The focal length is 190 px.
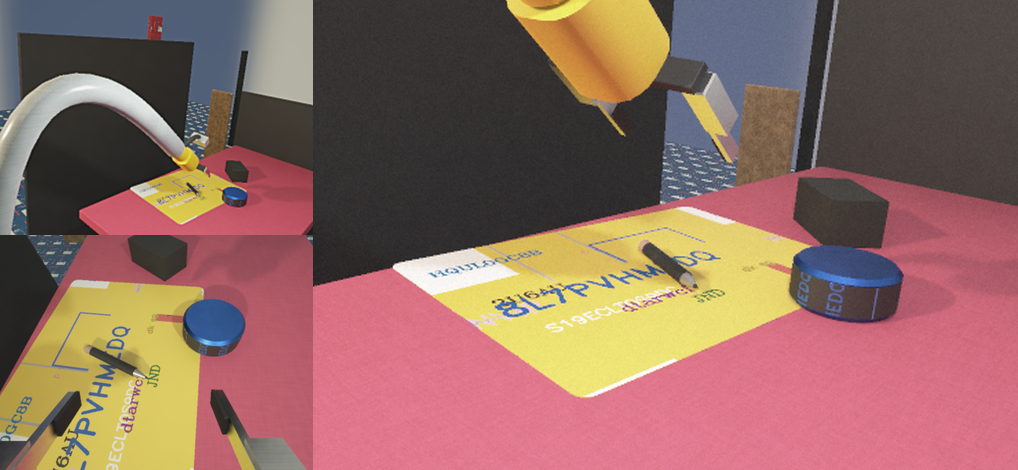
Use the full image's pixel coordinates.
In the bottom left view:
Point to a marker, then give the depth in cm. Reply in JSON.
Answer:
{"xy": [114, 361], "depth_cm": 26.5}

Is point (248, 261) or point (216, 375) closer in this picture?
point (216, 375)

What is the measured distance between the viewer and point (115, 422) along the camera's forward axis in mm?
237

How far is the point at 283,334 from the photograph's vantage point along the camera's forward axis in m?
0.279

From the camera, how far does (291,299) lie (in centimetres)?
31.3

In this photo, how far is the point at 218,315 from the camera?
0.263 metres

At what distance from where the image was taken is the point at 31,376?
0.278 metres

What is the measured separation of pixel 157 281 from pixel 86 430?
0.276m

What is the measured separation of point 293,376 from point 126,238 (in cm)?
44.8

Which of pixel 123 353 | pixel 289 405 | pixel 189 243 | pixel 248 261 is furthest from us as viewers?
pixel 189 243

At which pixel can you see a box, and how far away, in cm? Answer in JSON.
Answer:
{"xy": [158, 252], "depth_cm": 32.6}

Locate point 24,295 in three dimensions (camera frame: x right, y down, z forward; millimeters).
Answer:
(-506, -221, 744)

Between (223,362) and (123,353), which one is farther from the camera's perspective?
(123,353)

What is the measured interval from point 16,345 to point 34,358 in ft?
1.796

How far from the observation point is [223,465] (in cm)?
20.5

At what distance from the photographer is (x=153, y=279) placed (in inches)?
14.47

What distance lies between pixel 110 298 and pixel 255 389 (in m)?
0.274

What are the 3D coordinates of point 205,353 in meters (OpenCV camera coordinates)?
(0.067, 0.000, 0.262)

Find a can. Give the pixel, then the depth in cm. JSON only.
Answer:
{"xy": [213, 327], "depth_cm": 25.3}

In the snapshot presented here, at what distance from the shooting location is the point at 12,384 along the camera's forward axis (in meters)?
0.274
